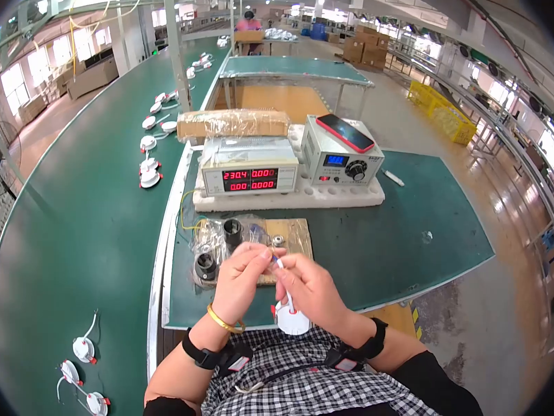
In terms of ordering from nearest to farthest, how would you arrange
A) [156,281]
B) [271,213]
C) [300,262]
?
1. [300,262]
2. [156,281]
3. [271,213]

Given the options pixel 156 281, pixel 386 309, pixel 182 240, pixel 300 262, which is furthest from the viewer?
pixel 386 309

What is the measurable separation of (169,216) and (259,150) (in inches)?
12.09

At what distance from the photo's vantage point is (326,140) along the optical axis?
1.675 feet

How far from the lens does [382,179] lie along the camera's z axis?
0.684 m

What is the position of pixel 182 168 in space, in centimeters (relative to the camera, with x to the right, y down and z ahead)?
(-31.7, -13.2, 65.6)

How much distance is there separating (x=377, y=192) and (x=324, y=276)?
434mm

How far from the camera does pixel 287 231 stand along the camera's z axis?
1.695ft

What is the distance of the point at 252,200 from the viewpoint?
0.551 meters

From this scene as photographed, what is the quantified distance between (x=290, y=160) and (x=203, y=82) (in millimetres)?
1153

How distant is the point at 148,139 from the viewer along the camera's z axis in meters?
0.734

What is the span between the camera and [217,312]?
0.250 meters

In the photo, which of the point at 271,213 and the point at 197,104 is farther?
the point at 197,104

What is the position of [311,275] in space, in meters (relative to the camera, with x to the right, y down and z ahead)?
(0.045, 0.087, 0.261)

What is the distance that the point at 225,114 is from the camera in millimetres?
510

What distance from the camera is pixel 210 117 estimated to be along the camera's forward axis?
1.643ft

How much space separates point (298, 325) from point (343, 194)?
0.389 meters

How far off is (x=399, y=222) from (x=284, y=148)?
41.7 cm

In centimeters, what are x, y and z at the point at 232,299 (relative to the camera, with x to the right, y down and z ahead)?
(-5.6, 11.6, 24.9)

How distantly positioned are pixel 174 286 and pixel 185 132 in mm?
385

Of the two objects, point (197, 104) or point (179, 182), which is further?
point (197, 104)

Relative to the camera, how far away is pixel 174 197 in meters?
0.577
